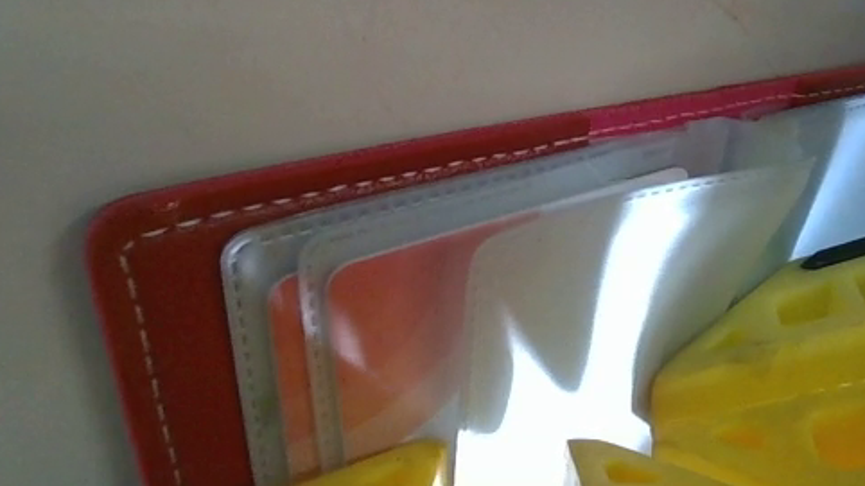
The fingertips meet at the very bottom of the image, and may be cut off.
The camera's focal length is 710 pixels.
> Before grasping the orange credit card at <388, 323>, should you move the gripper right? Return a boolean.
false
